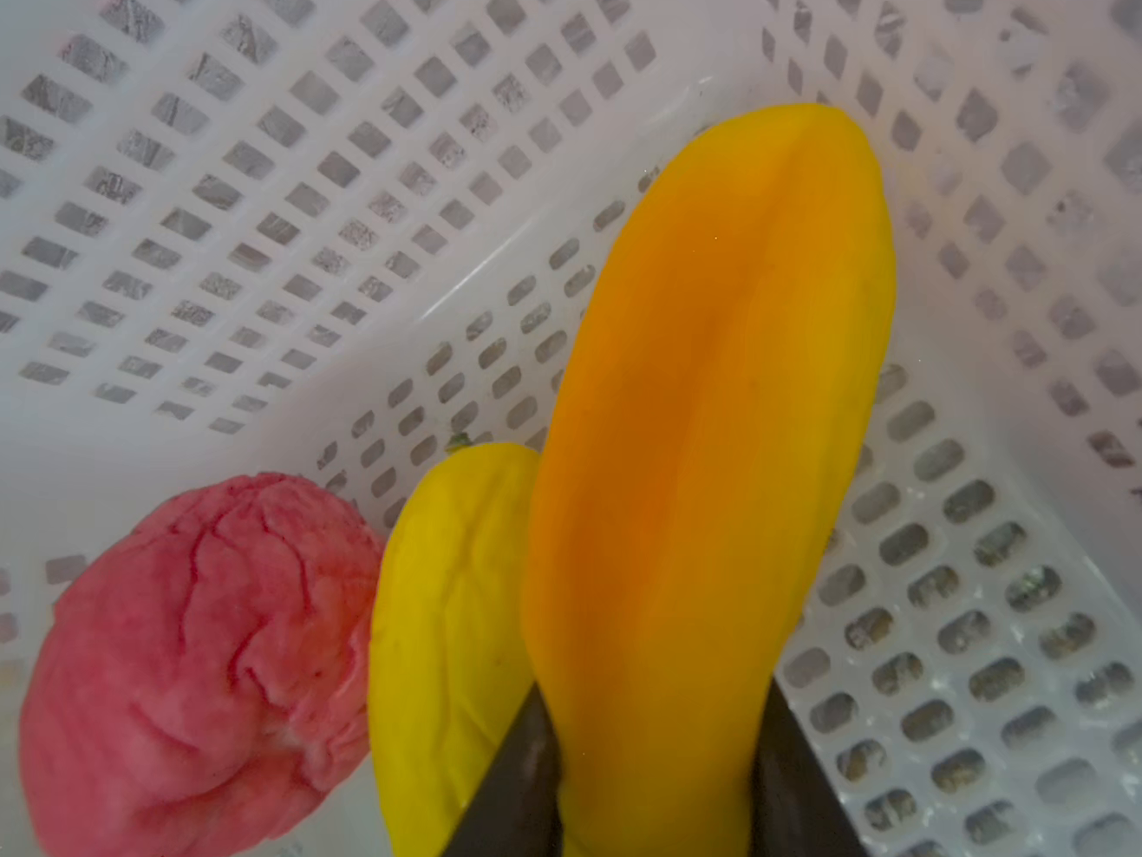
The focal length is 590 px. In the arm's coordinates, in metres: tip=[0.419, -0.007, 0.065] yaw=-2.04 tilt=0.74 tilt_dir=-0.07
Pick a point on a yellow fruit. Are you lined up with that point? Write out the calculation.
Yellow fruit: pixel (447, 627)
Spot straight below the gripper: (647, 702)
Offset right in the image: about -0.026 m
Offset up in the image: about 0.012 m
Image right, in the arm's axes = (cos(yaw), sin(yaw)) = (cos(-2.04), sin(-2.04)) = (-0.452, -0.892)
Image up, in the arm's axes = (-sin(yaw), cos(yaw)) = (0.892, -0.452)
Move = offset right * image right + offset up * image up = -0.026 * (-0.452, -0.892) + 0.012 * (0.892, -0.452) = (0.022, 0.018) m
Target = tip + move = (0.419, -0.007) + (0.022, 0.018) = (0.441, 0.011) m
Length of the move = sqrt(0.022^2 + 0.018^2) = 0.028 m
Lined up (within 0.02 m)? 0.028 >= 0.02, so no
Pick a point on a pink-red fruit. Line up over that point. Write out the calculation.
Pink-red fruit: pixel (196, 675)
Spot straight below the gripper: (647, 702)
Offset right in the image: about -0.085 m
Offset up in the image: about 0.001 m
Image right, in the arm's axes = (cos(yaw), sin(yaw)) = (cos(-2.04), sin(-2.04)) = (-0.452, -0.892)
Image up, in the arm's axes = (-sin(yaw), cos(yaw)) = (0.892, -0.452)
Move = offset right * image right + offset up * image up = -0.085 * (-0.452, -0.892) + 0.001 * (0.892, -0.452) = (0.039, 0.075) m
Target = tip + move = (0.419, -0.007) + (0.039, 0.075) = (0.458, 0.068) m
Length of the move = sqrt(0.039^2 + 0.075^2) = 0.085 m
Lined up already (within 0.02 m)? 0.085 >= 0.02, so no
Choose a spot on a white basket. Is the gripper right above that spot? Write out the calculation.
White basket: pixel (270, 176)
Spot straight below the gripper: (647, 702)
Offset right in the image: about -0.083 m
Offset up in the image: about 0.096 m
Image right, in the arm's axes = (cos(yaw), sin(yaw)) = (cos(-2.04), sin(-2.04)) = (-0.452, -0.892)
Image up, in the arm's axes = (-sin(yaw), cos(yaw)) = (0.892, -0.452)
Move = offset right * image right + offset up * image up = -0.083 * (-0.452, -0.892) + 0.096 * (0.892, -0.452) = (0.123, 0.031) m
Target = tip + move = (0.419, -0.007) + (0.123, 0.031) = (0.542, 0.024) m
Length of the move = sqrt(0.123^2 + 0.031^2) = 0.127 m
Lined up (within 0.02 m)? 0.127 >= 0.02, so no
